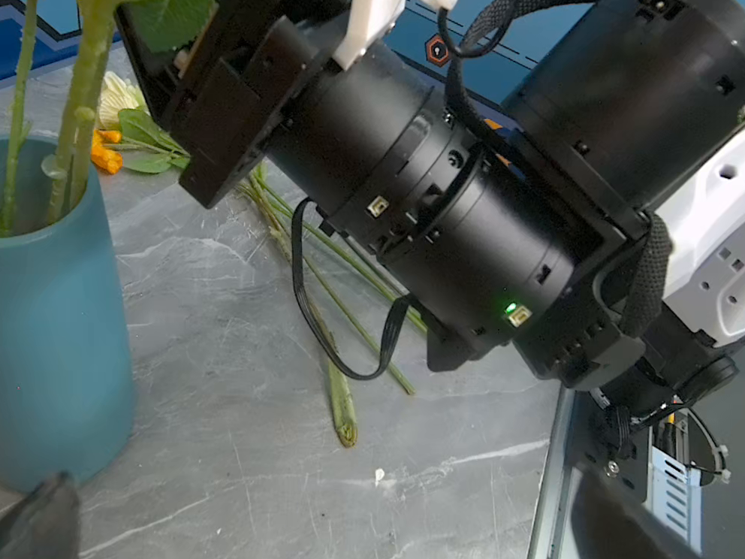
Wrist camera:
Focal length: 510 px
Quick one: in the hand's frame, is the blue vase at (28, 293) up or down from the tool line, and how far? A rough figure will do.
4 centimetres down.
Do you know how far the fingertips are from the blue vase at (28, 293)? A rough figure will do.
18 centimetres.
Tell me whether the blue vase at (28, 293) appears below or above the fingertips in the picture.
Above.
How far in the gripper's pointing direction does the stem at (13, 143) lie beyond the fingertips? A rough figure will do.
17 centimetres.
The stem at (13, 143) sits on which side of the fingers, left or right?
Left.
